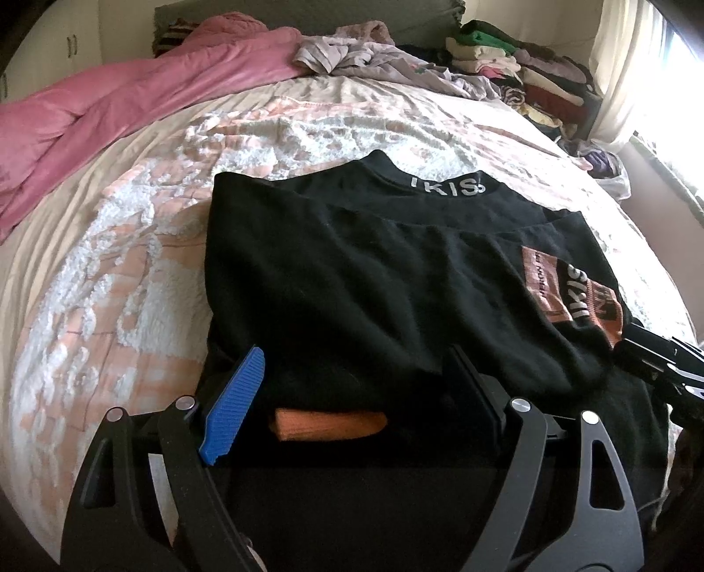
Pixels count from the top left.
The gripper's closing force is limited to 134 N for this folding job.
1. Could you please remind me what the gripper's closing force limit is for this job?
The closing force limit is 134 N.
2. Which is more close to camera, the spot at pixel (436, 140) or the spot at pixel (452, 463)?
The spot at pixel (452, 463).
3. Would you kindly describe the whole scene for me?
A garment with lettering at its neck is laid out on a bed with a patterned, textured spread. Rumpled bedding and a stack of folded fabrics are visible towards the back, with a bright window on the right. Parts of grippers show along the lower and right edges.
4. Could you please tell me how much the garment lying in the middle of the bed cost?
The photo can't show its price.
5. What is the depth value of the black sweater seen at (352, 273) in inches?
5.8 inches.
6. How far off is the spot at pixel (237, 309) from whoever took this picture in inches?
5.0 inches.
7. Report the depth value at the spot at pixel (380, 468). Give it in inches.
3.9 inches.
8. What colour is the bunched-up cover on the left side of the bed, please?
The bunched-up cover is pink.
